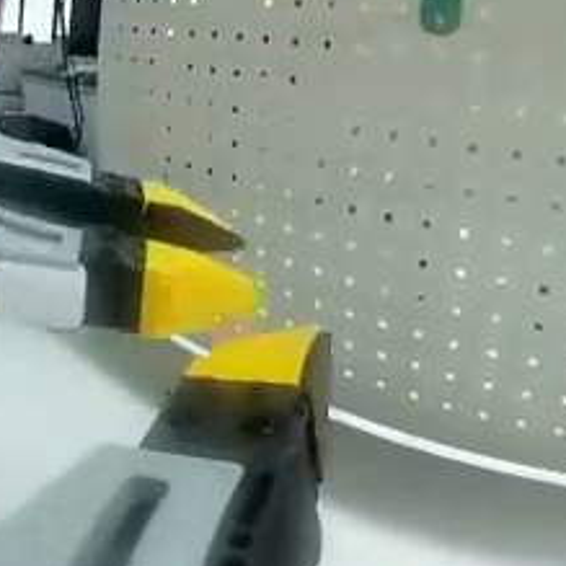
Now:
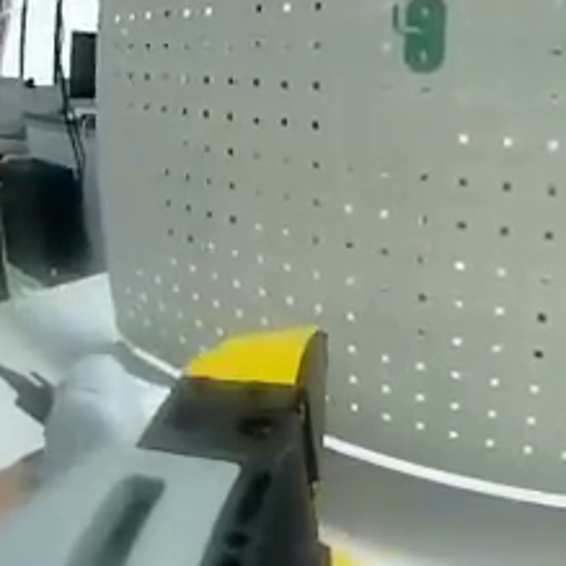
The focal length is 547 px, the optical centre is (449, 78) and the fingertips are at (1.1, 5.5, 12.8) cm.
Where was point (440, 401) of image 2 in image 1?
[436, 371]
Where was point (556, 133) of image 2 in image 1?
out of view
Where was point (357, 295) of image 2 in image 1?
[358, 260]
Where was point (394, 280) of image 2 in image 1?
[396, 246]
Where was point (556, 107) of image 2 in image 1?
out of view
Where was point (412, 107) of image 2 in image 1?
[425, 70]
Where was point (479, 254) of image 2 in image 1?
[484, 223]
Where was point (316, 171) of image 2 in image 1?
[322, 132]
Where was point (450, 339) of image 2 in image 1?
[450, 308]
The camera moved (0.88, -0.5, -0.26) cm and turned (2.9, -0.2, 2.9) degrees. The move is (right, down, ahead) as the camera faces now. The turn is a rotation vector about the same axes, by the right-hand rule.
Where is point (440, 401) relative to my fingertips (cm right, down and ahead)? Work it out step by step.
Match in image 1: (436, 371)
Lens distortion: too large to triangulate
Estimated depth: about 31.6 cm
Right of the camera: about -0.6 cm
Down from the camera: about 21.4 cm
Offset = (right, down, depth) - fingertips = (-0.6, 21.4, 31.6) - (1.1, 5.5, 12.8) = (-1.7, 15.9, 18.8) cm
Between the fingers? no
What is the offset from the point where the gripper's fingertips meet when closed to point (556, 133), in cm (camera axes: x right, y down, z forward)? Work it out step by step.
Match in image 1: out of view, so can't triangulate
Estimated depth: about 29.2 cm
Right of the camera = (x - centre x) * depth / focal length = (556 - 449) * 29.2 / 547 = 5.7 cm
Down from the camera = (y - centre y) * depth / focal length = (133 - 78) * 29.2 / 547 = 2.9 cm
Offset = (right, down, depth) - fingertips = (5.7, 2.9, 29.2) - (1.1, 5.5, 12.8) = (4.6, -2.6, 16.4) cm
Between the fingers? no
